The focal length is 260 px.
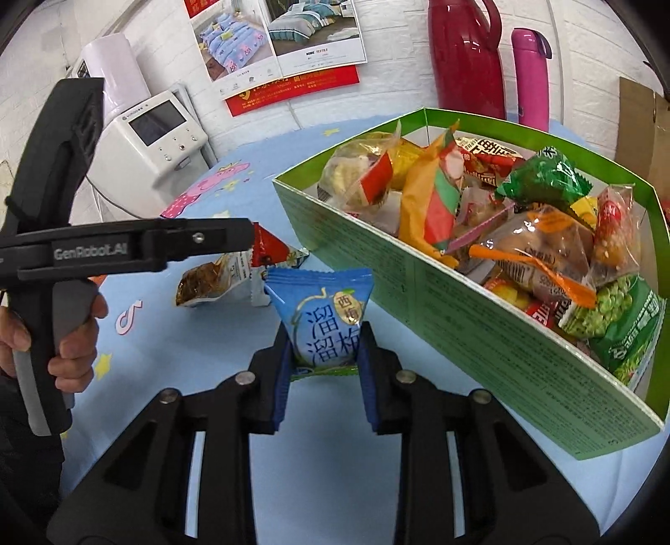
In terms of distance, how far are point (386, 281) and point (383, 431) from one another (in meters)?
0.082

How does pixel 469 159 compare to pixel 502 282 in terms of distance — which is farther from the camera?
pixel 469 159

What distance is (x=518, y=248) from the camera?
0.094m

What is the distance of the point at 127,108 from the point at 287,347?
2.524 feet

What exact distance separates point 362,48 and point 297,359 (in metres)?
0.555

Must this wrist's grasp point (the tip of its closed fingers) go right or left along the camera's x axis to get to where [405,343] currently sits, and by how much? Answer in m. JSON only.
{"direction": "right", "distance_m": 0.048}

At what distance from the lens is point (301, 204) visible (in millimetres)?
169

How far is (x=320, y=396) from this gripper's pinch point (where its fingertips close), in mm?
41

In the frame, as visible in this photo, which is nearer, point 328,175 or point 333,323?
point 333,323

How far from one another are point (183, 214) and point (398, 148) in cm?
40.8

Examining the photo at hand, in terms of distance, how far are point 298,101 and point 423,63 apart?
30.5cm

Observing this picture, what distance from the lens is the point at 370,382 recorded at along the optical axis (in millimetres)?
80

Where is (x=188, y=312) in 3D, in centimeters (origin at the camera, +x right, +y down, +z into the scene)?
(-12.9, 4.6, 21.9)

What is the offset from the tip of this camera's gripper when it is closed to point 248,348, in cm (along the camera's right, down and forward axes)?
(-5.5, 2.4, 4.3)

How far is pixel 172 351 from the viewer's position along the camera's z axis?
0.188 meters

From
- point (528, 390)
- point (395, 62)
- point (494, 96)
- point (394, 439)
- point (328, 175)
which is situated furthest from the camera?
point (395, 62)

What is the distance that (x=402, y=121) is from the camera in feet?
0.781

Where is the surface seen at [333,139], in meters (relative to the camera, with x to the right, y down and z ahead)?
(0.019, -0.238, 0.454)

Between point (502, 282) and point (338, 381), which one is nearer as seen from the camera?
point (502, 282)

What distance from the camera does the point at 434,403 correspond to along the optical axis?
63 mm

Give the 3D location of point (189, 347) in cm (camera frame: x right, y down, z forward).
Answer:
(-11.2, 7.0, 18.7)

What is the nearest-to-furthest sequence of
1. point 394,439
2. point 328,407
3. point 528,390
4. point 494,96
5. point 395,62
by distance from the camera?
1. point 528,390
2. point 394,439
3. point 328,407
4. point 494,96
5. point 395,62

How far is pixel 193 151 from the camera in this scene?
24.37 inches

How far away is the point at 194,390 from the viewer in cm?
15.6

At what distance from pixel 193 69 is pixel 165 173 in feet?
1.040

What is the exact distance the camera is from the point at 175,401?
0.062 meters

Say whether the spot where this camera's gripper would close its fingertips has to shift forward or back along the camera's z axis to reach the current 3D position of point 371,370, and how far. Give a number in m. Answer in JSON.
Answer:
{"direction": "back", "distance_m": 0.045}
